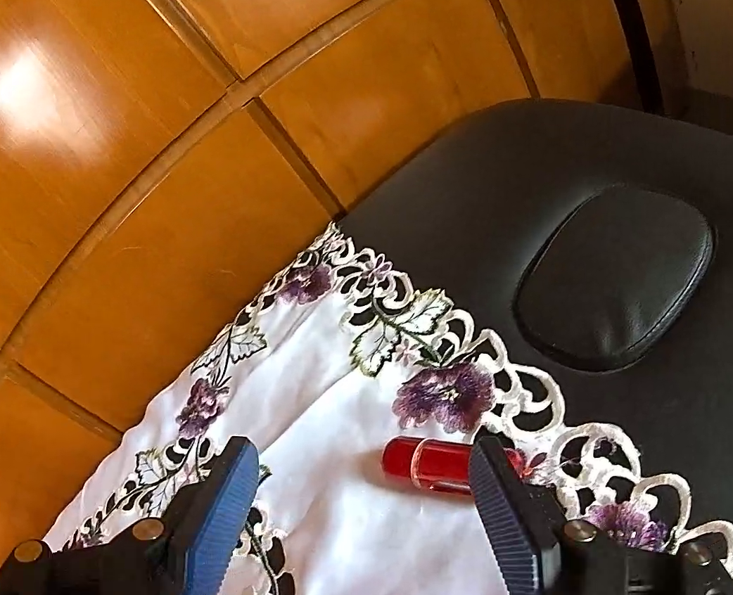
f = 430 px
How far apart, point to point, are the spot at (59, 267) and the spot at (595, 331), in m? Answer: 0.455 meters
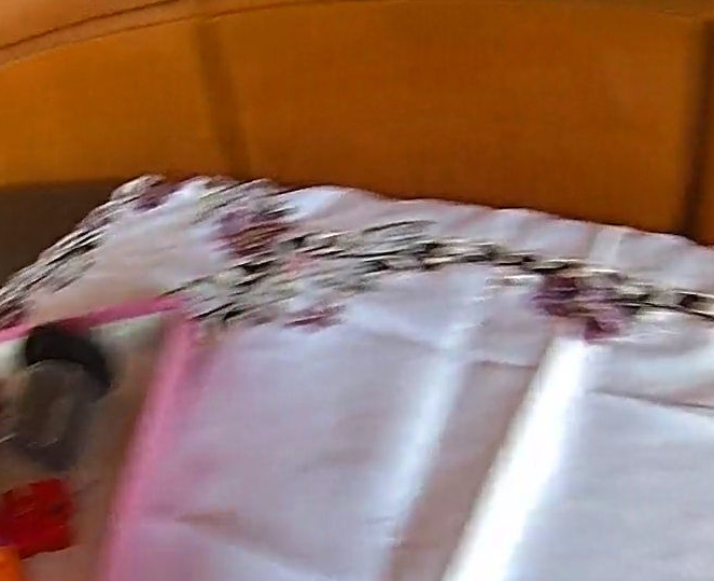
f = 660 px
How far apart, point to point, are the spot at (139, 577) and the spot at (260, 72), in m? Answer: 0.402 meters
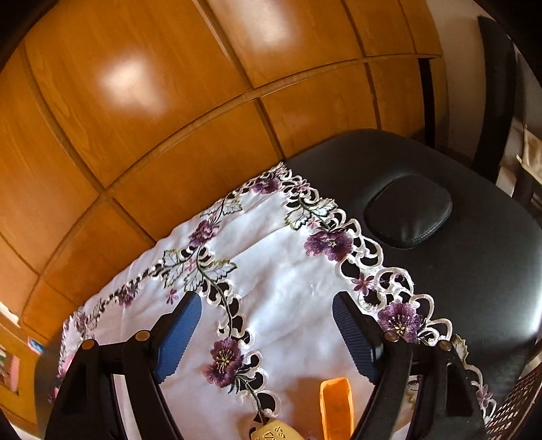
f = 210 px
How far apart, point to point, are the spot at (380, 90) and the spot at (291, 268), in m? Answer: 0.636 meters
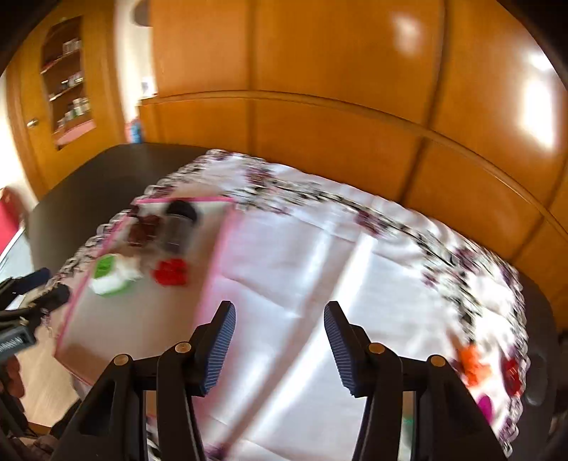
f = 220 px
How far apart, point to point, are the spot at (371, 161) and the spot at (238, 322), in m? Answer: 0.391 meters
